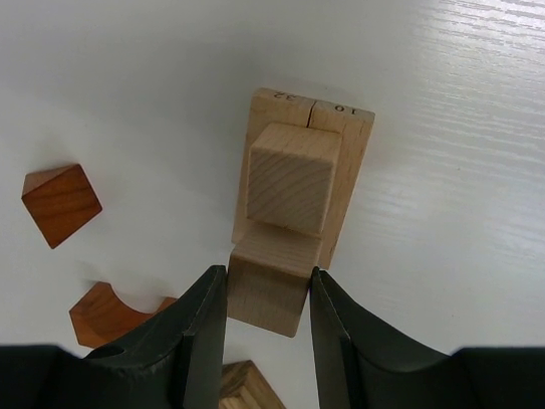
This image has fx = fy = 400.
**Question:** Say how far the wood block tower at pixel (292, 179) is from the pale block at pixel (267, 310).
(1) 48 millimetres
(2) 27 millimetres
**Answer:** 1

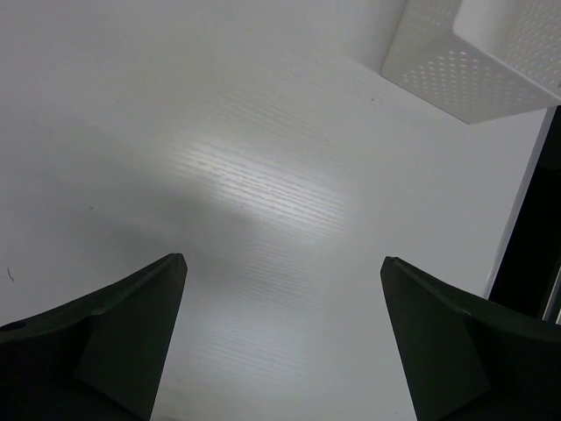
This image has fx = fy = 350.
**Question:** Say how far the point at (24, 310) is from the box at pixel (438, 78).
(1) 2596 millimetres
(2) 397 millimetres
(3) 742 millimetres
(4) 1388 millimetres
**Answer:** 2

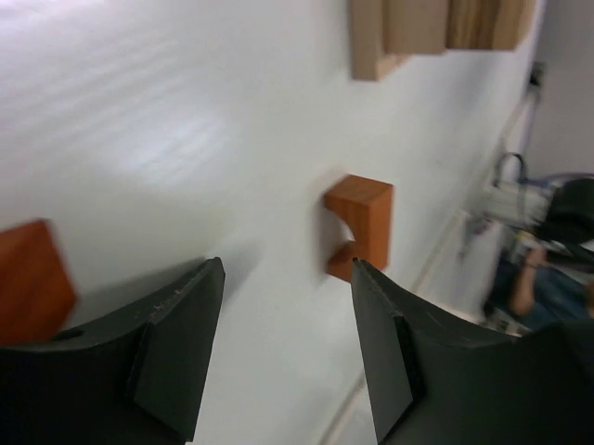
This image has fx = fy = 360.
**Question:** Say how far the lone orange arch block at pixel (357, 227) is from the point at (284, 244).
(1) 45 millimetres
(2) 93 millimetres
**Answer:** 1

